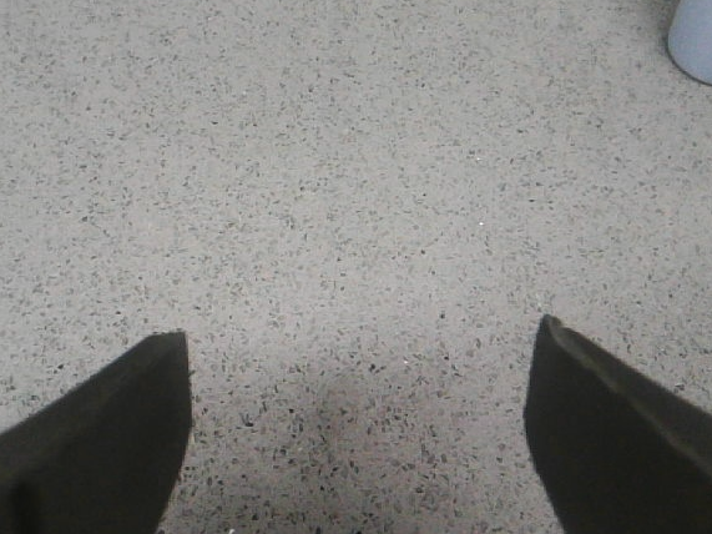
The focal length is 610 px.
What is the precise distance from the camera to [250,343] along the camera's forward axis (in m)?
0.27

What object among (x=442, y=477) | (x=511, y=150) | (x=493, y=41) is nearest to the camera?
(x=442, y=477)

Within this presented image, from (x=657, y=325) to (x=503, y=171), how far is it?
104 millimetres

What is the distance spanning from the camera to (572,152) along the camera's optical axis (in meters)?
0.33

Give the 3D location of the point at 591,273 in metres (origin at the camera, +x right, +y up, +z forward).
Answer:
(0.114, -0.003, 0.298)

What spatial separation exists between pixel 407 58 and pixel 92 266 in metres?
0.20

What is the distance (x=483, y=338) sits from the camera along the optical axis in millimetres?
281

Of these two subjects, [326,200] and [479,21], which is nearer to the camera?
[326,200]

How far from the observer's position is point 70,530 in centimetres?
7.6

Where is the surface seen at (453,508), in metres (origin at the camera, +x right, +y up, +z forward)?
(0.039, -0.096, 0.252)

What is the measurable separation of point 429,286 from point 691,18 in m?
0.22

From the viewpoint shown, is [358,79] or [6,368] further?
[358,79]

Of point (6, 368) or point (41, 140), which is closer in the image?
point (6, 368)

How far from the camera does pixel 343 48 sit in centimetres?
34.5

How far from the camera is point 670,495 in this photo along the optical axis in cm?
7.5

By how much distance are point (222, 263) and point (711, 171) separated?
262 mm

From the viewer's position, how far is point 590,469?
0.09 meters

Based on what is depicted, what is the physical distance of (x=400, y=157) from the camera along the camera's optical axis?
31.8 centimetres

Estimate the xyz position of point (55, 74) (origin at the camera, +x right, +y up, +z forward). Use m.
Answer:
(-0.160, 0.103, 0.324)

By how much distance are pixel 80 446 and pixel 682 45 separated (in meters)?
0.38

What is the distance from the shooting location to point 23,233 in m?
0.29

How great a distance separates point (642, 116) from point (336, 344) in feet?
0.71

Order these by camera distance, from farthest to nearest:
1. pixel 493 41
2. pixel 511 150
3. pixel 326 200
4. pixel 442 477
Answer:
pixel 493 41, pixel 511 150, pixel 326 200, pixel 442 477
